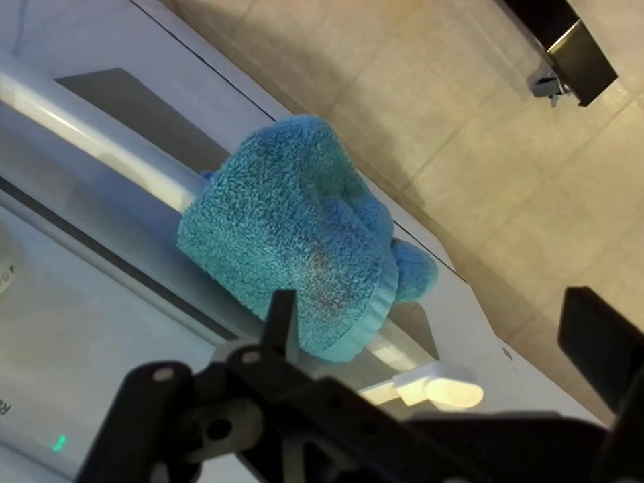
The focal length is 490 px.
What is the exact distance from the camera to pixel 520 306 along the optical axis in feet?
3.60

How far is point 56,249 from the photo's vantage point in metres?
0.22

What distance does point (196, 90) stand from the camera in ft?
1.86

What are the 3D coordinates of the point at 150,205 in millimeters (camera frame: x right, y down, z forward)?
(-107, -22, 311)

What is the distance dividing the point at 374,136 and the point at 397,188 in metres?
0.12

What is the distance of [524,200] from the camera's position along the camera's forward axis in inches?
39.96

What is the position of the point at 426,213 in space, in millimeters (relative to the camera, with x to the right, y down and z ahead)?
(219, -58, 1022)

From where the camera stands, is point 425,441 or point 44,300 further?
point 44,300

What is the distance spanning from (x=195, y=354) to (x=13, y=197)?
113 millimetres

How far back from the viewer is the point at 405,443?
78 mm

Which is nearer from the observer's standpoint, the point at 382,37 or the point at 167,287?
the point at 167,287

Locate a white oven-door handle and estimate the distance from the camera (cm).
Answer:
(74, 125), 24.0 cm

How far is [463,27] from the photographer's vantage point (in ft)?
2.98

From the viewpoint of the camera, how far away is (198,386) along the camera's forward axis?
0.368 feet

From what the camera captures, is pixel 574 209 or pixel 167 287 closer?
pixel 167 287

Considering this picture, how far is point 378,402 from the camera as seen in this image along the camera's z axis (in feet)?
0.83

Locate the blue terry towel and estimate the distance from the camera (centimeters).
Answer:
(295,235), 25.2 centimeters

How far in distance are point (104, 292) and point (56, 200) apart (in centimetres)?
6.8

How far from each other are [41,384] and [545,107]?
3.270ft
